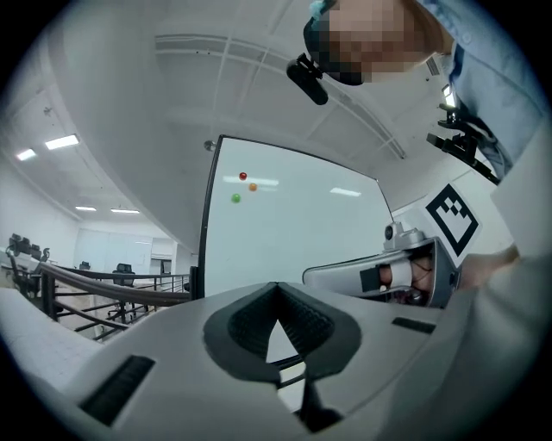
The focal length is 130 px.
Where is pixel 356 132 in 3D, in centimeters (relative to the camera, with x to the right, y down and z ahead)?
(167.9, -187.0, 217.7)

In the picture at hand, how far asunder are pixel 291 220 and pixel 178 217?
12.462 feet

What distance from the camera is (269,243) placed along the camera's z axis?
414mm

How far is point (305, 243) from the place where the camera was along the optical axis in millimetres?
459

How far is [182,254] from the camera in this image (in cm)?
395.7

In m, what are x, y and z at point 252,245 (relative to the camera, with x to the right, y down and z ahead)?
(-0.076, 0.076, 0.393)

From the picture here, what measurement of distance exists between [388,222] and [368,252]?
40.3 cm

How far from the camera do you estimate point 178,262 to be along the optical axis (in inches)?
147.18

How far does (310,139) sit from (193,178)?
9.019 feet

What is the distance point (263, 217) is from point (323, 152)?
2.957 meters

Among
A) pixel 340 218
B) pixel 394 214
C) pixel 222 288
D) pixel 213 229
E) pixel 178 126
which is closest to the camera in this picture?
pixel 222 288

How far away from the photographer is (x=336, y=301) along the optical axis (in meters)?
0.065

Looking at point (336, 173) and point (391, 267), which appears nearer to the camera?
point (391, 267)

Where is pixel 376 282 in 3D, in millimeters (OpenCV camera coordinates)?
(75, 47, 79)

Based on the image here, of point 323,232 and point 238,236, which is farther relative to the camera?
point 323,232

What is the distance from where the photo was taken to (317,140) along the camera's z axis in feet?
7.933

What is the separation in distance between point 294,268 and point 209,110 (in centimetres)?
251.6

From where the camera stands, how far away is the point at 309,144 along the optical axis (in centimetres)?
249.4

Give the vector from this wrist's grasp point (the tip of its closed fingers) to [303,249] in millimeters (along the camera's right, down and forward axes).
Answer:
(84, 48, 336)

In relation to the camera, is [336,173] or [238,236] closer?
[238,236]

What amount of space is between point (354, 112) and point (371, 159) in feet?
5.429

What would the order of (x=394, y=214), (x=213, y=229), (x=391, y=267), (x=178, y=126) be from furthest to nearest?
(x=394, y=214), (x=178, y=126), (x=213, y=229), (x=391, y=267)

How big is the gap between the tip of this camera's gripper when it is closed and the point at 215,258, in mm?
300

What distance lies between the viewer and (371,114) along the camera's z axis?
1686mm

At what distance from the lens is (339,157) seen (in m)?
2.831

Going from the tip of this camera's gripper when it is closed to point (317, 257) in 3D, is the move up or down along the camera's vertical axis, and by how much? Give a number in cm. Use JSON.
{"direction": "down", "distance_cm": 8.4}

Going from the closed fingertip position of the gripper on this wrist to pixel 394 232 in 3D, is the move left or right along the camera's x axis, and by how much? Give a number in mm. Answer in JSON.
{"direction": "right", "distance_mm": 135}
